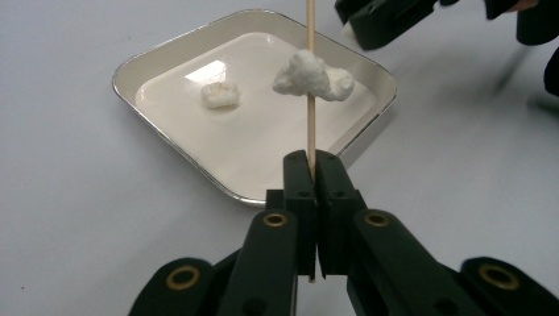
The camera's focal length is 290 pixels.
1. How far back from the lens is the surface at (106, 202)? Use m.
0.15
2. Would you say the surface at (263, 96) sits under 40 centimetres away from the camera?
Yes.
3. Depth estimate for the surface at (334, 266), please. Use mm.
70
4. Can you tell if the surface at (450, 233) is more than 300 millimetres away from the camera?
No.
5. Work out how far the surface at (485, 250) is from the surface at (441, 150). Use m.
0.07
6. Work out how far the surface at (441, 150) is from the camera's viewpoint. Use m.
0.19
